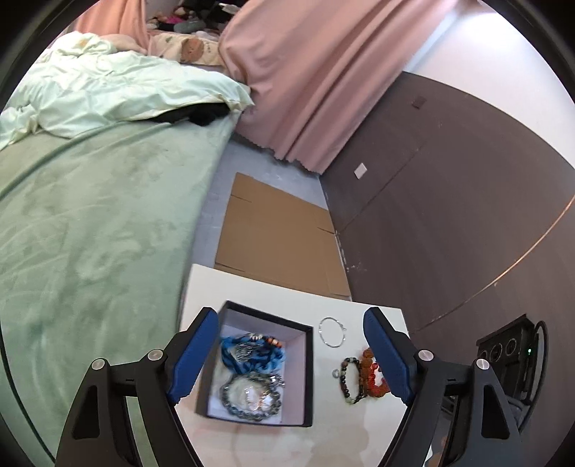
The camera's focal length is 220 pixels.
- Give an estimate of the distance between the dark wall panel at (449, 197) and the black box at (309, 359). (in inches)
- 33.3 in.
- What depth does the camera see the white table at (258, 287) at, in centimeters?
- 29.7 cm.
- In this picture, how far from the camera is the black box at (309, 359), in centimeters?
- 21.0 cm.
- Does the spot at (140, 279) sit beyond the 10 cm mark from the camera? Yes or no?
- Yes.
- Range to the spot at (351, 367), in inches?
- 11.4 in.
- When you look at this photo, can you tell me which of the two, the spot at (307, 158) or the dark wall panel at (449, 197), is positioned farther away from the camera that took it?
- The spot at (307, 158).
